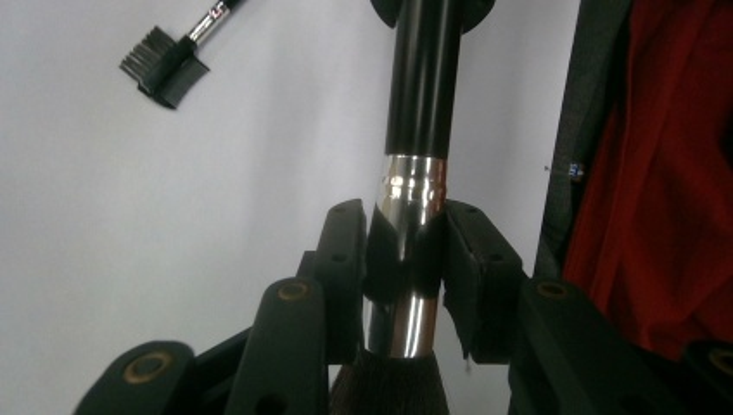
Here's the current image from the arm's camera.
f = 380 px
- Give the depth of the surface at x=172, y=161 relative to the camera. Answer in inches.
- 6 inches
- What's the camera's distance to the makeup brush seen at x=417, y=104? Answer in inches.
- 3 inches
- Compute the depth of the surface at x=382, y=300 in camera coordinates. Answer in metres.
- 0.09 metres
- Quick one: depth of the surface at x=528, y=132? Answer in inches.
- 7 inches
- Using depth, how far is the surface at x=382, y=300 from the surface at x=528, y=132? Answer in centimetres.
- 12 centimetres
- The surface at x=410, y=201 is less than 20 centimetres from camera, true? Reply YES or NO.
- YES
